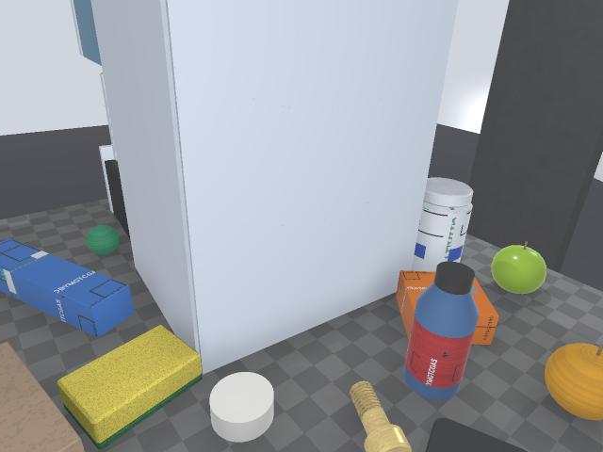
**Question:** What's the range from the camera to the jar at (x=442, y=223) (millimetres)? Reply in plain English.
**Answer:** The distance from the camera to the jar at (x=442, y=223) comes out to 481 millimetres.

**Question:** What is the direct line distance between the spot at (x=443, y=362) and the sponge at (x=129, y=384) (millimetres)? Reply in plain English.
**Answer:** The direct distance between the spot at (x=443, y=362) and the sponge at (x=129, y=384) works out to 253 millimetres.

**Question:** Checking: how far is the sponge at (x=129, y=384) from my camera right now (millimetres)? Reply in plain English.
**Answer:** The sponge at (x=129, y=384) lies at roughly 333 millimetres from the camera.

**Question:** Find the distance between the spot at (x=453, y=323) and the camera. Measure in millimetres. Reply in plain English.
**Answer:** The distance between the lens and the spot at (x=453, y=323) is 327 millimetres.

